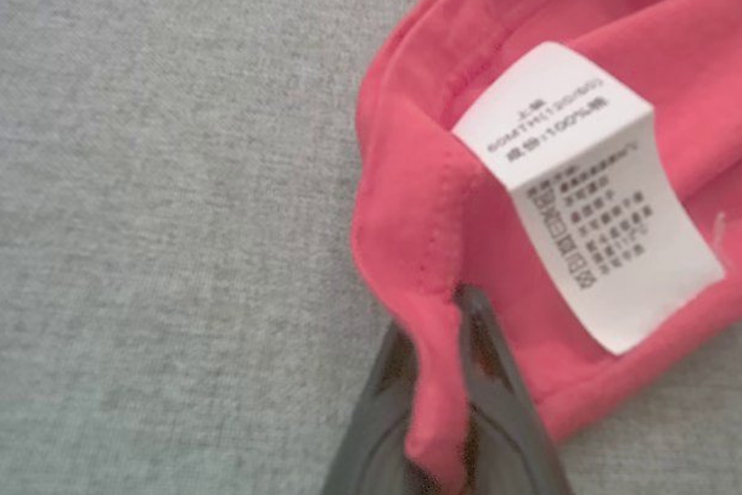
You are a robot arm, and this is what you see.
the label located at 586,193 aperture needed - 2.6 cm.
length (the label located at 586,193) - 5.4 cm.
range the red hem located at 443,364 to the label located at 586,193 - 3.8 cm.
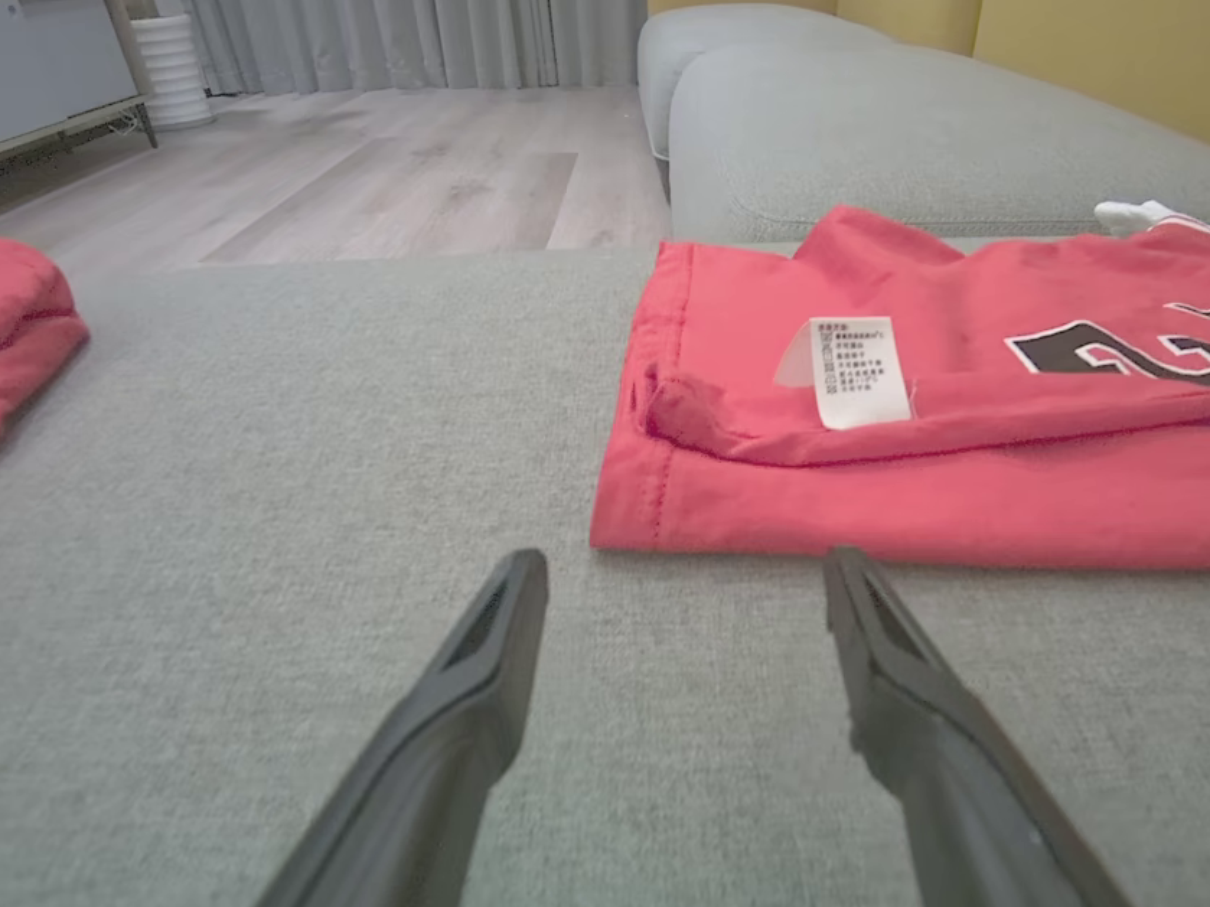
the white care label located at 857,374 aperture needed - 2.5 cm.
